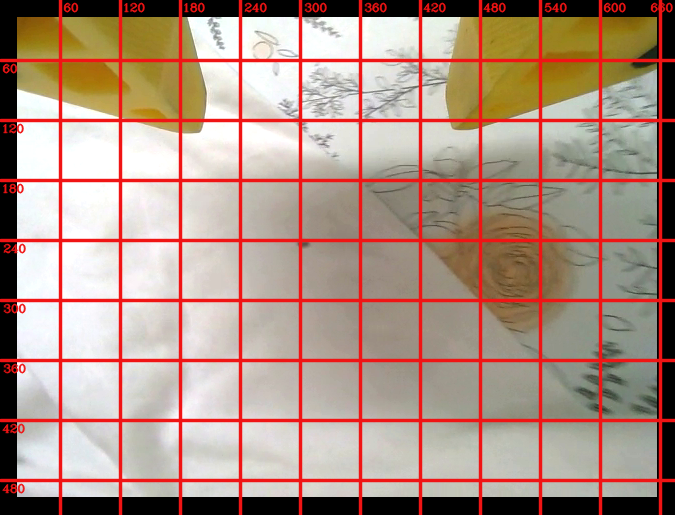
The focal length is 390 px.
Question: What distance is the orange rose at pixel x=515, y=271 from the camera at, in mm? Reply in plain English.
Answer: The orange rose at pixel x=515, y=271 sits about 127 millimeters away.

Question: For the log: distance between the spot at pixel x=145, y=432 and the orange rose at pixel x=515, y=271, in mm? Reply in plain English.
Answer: 147 millimeters or so.

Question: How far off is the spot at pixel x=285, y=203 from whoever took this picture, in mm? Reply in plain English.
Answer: The camera is 139 millimeters from the spot at pixel x=285, y=203.

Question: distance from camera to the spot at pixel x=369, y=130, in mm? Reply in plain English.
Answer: Roughly 134 millimeters from the viewpoint.

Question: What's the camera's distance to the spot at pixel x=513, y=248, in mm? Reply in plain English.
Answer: The camera is 127 millimeters from the spot at pixel x=513, y=248.

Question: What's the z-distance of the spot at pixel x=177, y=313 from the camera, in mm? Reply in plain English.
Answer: 145 millimeters or so.

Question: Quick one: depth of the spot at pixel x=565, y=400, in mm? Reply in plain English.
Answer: It's 124 millimeters away.

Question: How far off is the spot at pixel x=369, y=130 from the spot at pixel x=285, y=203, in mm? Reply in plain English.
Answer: Looks like 39 millimeters.

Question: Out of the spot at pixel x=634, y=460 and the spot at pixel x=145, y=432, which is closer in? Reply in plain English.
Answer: Closer: the spot at pixel x=634, y=460

